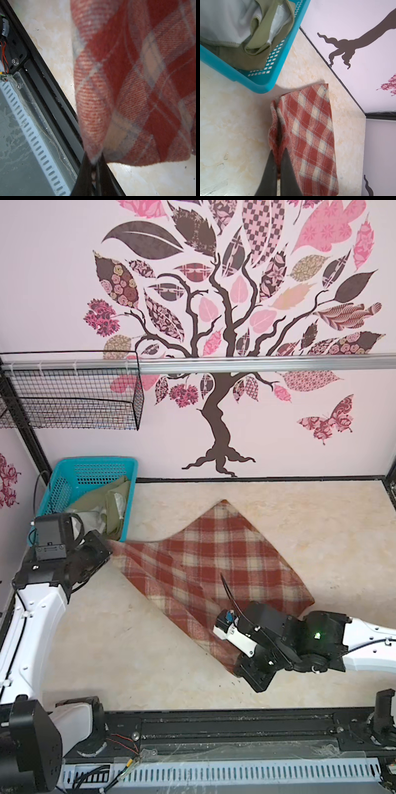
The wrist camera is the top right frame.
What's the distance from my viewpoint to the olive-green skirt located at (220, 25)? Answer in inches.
about 6.9in
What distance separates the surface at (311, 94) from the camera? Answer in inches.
about 17.3in
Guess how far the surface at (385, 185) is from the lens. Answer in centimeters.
about 74.0cm
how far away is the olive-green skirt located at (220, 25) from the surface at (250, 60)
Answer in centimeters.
about 7.7cm
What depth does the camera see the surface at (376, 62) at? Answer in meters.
about 0.564m
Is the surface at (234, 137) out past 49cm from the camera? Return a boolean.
false
